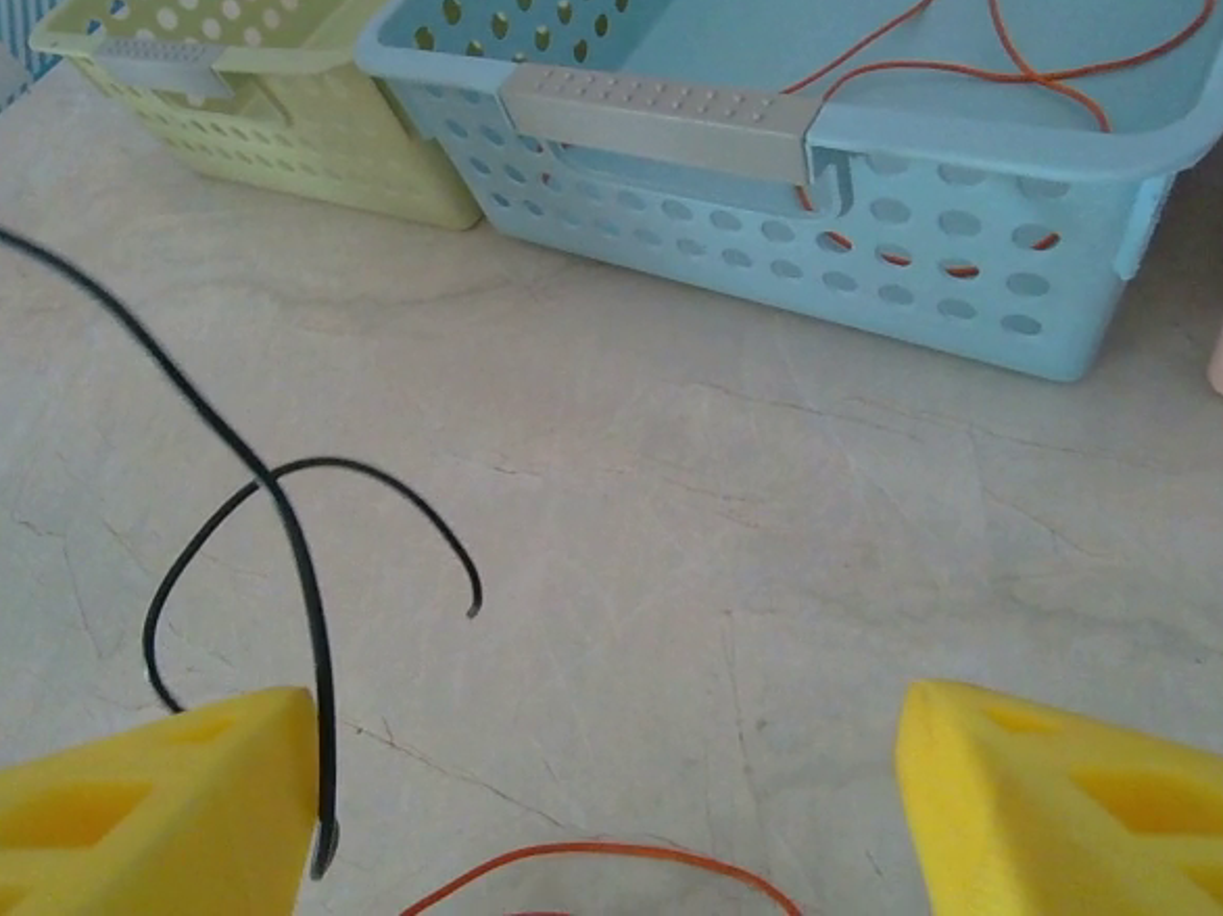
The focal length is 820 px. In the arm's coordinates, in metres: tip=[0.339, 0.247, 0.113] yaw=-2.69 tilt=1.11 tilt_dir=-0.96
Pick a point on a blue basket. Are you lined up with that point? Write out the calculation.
Blue basket: pixel (675, 124)
Going straight down, the gripper lands at: (747, 852)
Gap right in the image ≈ 0.012 m (measured parallel to the ground, though from here the point appears left of the landing spot)
Gap up in the image ≈ 0.124 m
Image right, in the arm's axes = (cos(yaw), sin(yaw)) = (cos(-2.69), sin(-2.69)) = (-0.900, -0.436)
Image up, in the arm's axes = (-sin(yaw), cos(yaw)) = (0.436, -0.900)
Move = gap right * image right + gap up * image up = 0.012 * (-0.900, -0.436) + 0.124 * (0.436, -0.900) = (0.043, -0.117) m
Target = tip + move = (0.339, 0.247) + (0.043, -0.117) = (0.382, 0.130) m
Length of the move = sqrt(0.043^2 + (-0.117)^2) = 0.125 m
Lined up (within 0.02 m)? 0.125 >= 0.02, so no
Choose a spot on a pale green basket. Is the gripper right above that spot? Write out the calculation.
Pale green basket: pixel (220, 28)
Going straight down, the gripper lands at: (747, 852)
Gap right in the image ≈ -0.210 m
Gap up in the image ≈ 0.360 m
Image right, in the arm's axes = (cos(yaw), sin(yaw)) = (cos(-2.69), sin(-2.69)) = (-0.900, -0.436)
Image up, in the arm's axes = (-sin(yaw), cos(yaw)) = (0.436, -0.900)
Move = gap right * image right + gap up * image up = -0.210 * (-0.900, -0.436) + 0.360 * (0.436, -0.900) = (0.346, -0.232) m
Target = tip + move = (0.339, 0.247) + (0.346, -0.232) = (0.685, 0.015) m
Length of the move = sqrt(0.346^2 + (-0.232)^2) = 0.417 m
Lined up (within 0.02 m)? 0.417 >= 0.02, so no
